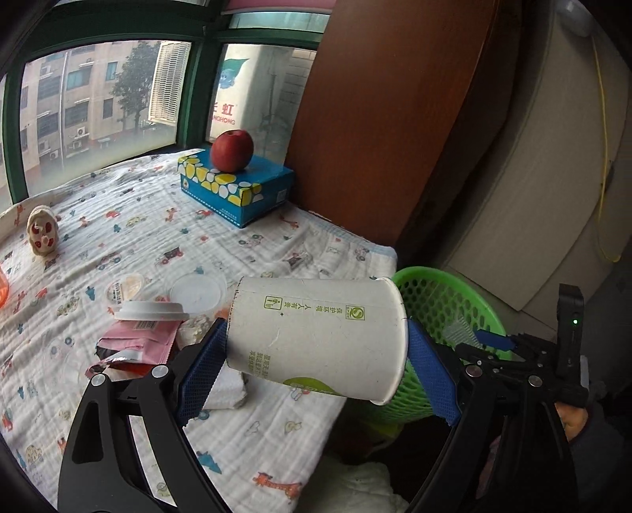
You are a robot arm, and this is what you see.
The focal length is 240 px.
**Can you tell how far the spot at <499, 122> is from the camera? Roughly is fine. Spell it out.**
Twenty inches.

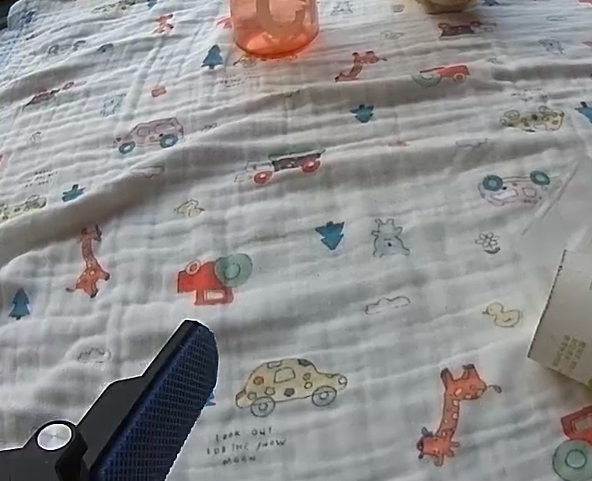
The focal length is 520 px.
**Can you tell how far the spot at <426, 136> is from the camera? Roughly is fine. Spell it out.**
Thirteen inches.

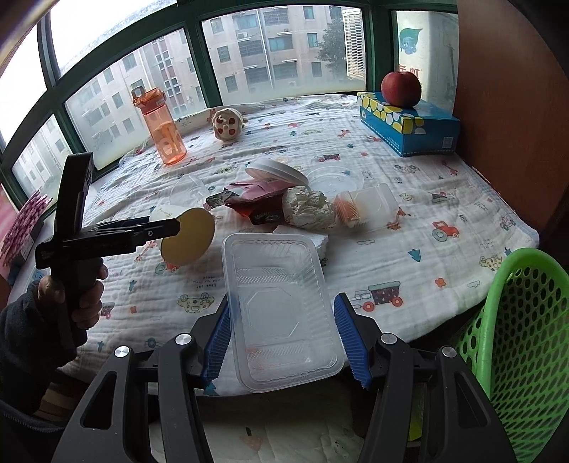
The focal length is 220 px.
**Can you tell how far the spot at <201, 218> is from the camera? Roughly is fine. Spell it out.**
Ten inches.

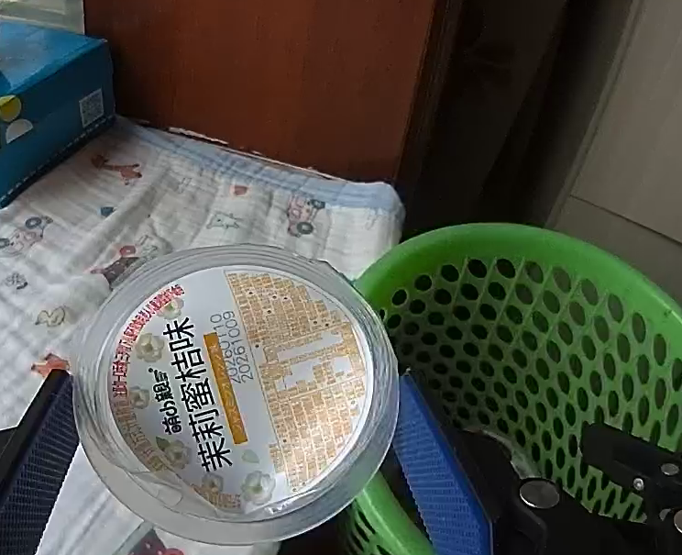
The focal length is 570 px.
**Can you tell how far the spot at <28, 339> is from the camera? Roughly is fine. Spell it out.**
Twelve inches.

